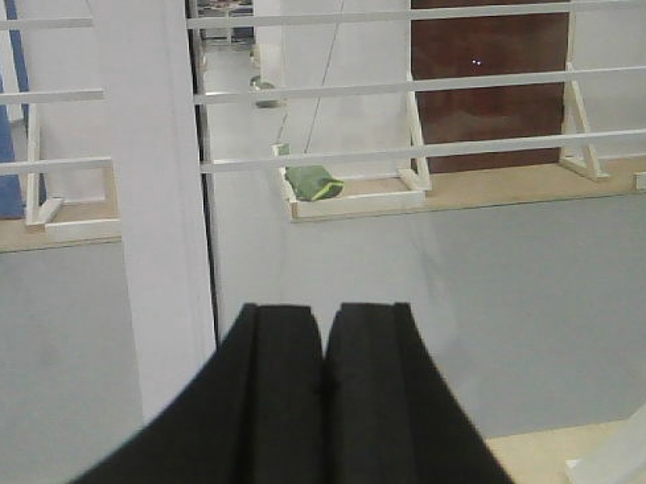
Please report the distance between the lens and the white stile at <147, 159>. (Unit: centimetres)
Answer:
60.9 centimetres.
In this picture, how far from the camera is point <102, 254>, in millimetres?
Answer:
670 millimetres.
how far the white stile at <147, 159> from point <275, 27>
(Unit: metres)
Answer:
0.177 metres.
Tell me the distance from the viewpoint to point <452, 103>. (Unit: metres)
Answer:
0.664 metres.
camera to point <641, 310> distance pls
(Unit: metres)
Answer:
0.798 metres.
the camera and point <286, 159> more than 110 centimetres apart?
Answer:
No.
